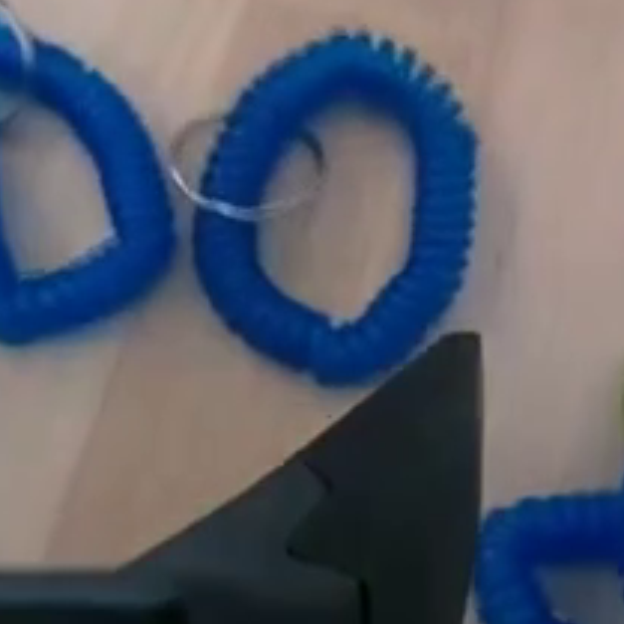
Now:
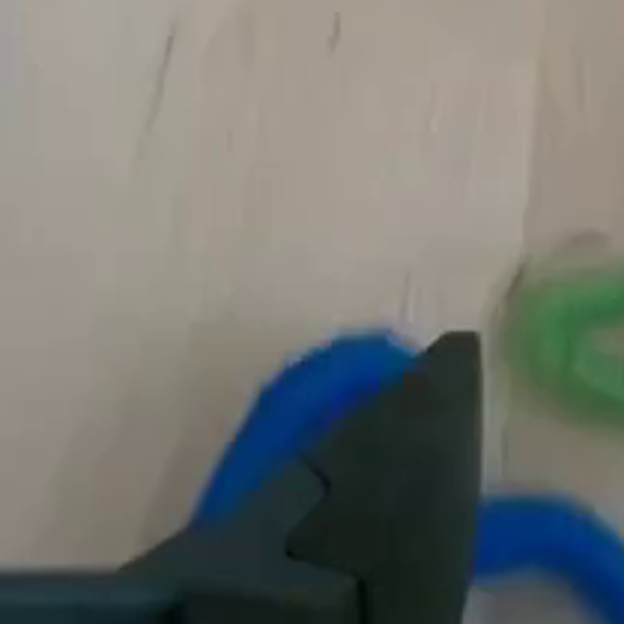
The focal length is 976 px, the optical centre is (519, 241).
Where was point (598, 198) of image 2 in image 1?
out of view
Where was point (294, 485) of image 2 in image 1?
on the gripper
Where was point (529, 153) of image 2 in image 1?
out of view
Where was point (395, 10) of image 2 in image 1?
out of view
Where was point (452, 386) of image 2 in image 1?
on the gripper
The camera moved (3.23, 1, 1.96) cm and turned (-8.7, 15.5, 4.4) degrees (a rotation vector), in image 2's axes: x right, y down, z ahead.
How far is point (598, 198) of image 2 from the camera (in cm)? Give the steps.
Match in image 1: out of view, so can't triangulate
Depth ≈ 16.2 cm
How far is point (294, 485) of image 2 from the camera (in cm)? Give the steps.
Match in image 1: it moves with the camera, so can't triangulate
Depth ≈ 7.1 cm
